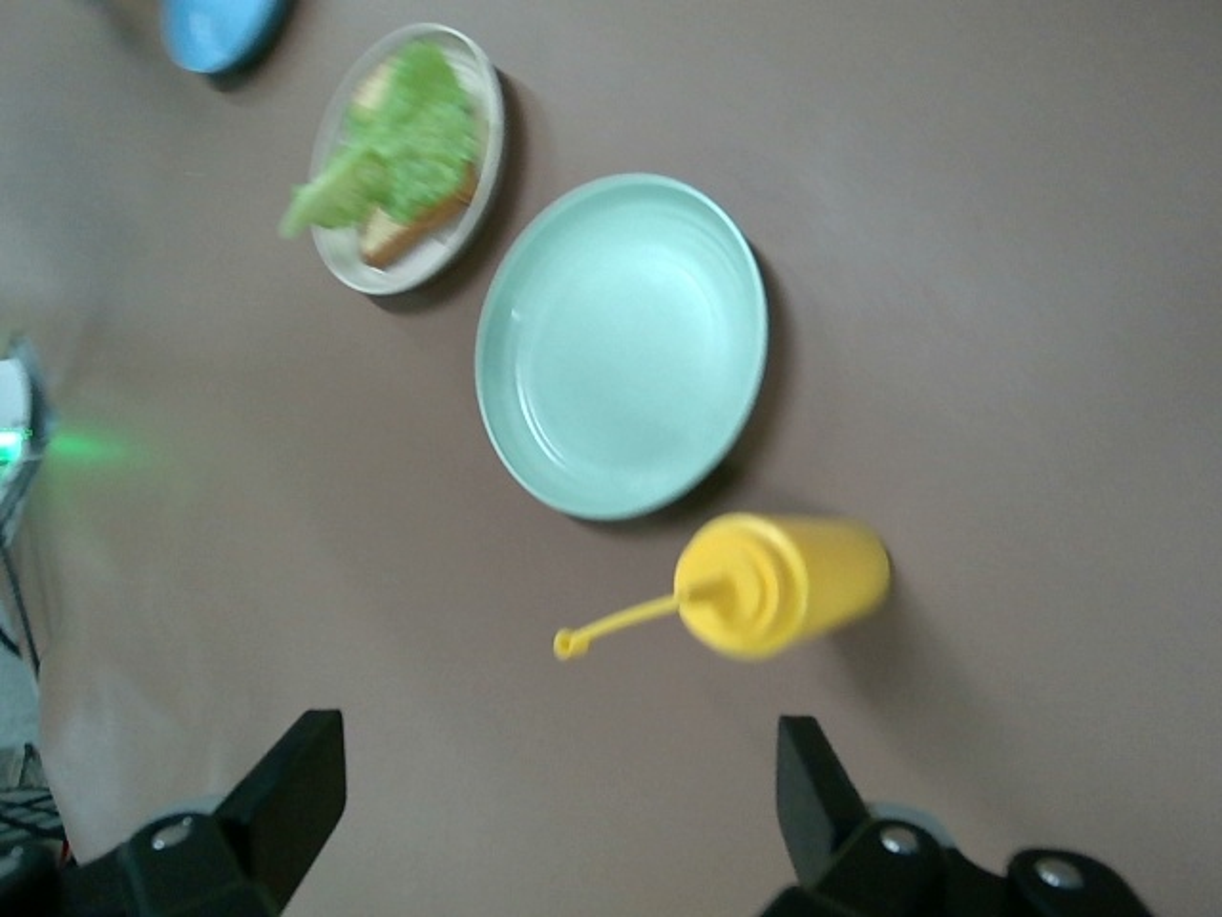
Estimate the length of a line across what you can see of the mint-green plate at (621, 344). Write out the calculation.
True size: about 19.8 cm
Opposite edges: (621, 176), (621, 518)
Size in pixels = 518 - 176 = 342 px
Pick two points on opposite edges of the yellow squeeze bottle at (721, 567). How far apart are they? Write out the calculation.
True size: about 4.6 cm
Opposite edges: (721, 652), (722, 516)
Size in pixels = sqrt((722 - 721)^2 + (652 - 516)^2) = 136 px
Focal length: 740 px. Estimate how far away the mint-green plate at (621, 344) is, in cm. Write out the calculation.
Distance from the camera = focal length * true size / size in pixels = 740 * 19.8 / 342 = 42.8 cm
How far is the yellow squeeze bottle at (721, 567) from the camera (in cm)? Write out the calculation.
Distance from the camera = focal length * true size / size in pixels = 740 * 4.6 / 136 = 25.0 cm
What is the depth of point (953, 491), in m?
0.345
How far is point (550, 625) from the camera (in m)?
0.467
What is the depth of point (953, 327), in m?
0.351
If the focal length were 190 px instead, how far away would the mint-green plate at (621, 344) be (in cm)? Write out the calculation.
Distance from the camera = focal length * true size / size in pixels = 190 * 19.8 / 342 = 11.0 cm
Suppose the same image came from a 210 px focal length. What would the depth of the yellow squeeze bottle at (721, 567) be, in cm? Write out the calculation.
Distance from the camera = focal length * true size / size in pixels = 210 * 4.6 / 136 = 7.1 cm
